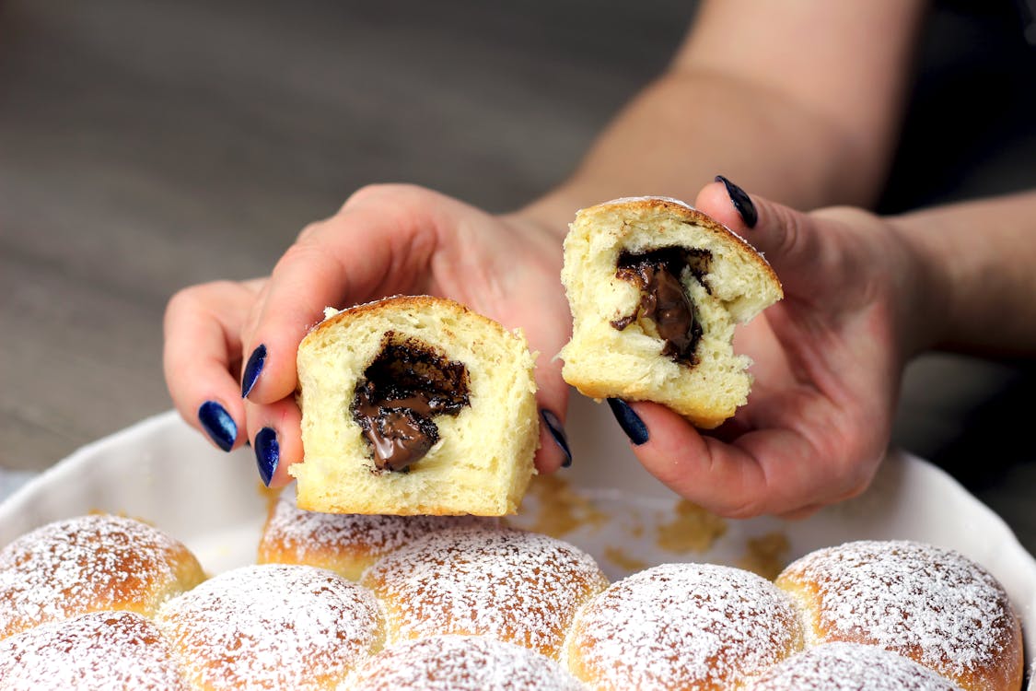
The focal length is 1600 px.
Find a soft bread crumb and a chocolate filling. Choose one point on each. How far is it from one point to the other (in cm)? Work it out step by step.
Soft bread crumb: at (465, 438), depth ≈ 40.1 cm
Chocolate filling: at (406, 401), depth ≈ 39.9 cm
Gap across the image ≈ 1.7 cm
Depth gap = 40.1 - 39.9 = 0.2 cm
Total distance = √(gap across the image² + depth gap²) = √(1.7² + 0.2²) = 1.7 cm
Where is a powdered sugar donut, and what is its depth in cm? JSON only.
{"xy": [486, 586], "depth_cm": 40.1}
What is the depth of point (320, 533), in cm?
43.6
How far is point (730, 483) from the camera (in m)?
0.433
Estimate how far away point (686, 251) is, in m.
0.397
